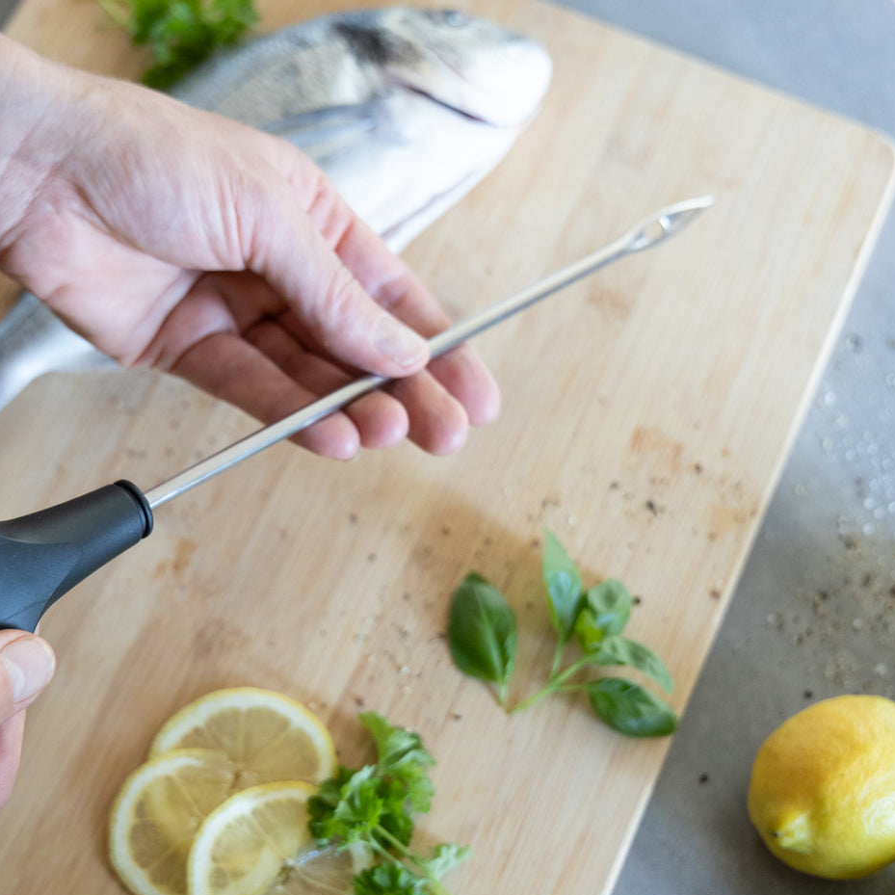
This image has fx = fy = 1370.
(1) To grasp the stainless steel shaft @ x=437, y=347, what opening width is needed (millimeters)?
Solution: 6 mm
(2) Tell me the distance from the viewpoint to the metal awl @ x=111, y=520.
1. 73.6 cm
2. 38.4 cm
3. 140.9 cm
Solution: 2
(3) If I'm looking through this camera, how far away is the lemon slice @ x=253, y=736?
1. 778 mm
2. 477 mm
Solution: 2
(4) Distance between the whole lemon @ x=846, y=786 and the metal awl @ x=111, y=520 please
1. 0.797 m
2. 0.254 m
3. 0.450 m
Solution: 2
